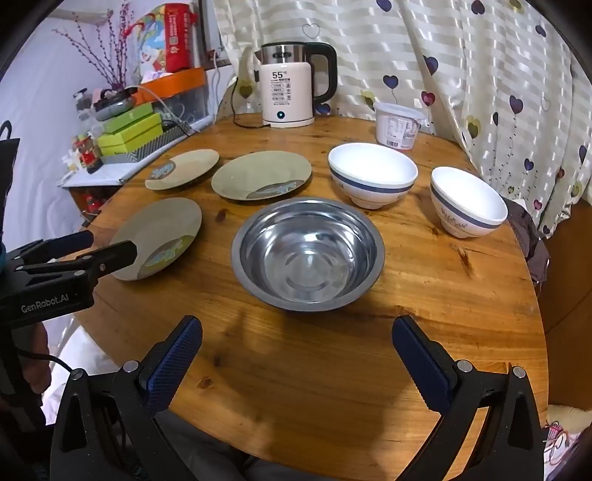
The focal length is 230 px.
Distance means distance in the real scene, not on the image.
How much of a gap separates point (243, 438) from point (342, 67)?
30.69 inches

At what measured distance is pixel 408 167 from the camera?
25.1 cm

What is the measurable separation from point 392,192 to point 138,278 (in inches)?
11.45

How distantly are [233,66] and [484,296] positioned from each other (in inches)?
31.12

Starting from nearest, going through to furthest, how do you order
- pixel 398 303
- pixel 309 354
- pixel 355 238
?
pixel 309 354 → pixel 398 303 → pixel 355 238

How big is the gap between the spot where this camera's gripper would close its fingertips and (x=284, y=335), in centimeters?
5.8

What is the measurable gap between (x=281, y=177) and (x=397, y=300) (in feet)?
0.77

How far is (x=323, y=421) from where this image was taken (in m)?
0.13

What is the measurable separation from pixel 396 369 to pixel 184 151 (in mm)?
592

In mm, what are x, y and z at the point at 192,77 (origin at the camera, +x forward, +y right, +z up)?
(563, -361, 607)

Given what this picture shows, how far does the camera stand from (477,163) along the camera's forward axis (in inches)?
20.71

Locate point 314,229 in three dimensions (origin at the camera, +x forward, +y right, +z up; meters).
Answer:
(0.234, 0.020, 0.022)

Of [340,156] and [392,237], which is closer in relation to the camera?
[392,237]

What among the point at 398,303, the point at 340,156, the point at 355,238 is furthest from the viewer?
the point at 340,156

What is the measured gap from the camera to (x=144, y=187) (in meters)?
0.37

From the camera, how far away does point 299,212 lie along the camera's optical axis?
9.18 inches

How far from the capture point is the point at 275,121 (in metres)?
0.52

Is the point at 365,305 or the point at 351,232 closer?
the point at 365,305

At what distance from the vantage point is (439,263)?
0.22 m

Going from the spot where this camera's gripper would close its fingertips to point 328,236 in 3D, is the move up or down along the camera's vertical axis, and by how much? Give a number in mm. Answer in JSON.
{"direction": "up", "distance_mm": 51}

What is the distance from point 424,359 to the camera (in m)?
0.07

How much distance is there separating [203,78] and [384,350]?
947 mm

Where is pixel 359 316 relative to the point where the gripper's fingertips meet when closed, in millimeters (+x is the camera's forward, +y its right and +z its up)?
(55, 54, -19)

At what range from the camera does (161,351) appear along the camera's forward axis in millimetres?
71

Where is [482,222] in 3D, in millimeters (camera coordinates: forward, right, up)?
(179, 197, 30)

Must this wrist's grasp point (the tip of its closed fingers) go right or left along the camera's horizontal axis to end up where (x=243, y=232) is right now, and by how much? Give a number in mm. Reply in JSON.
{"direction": "left", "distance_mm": 48}
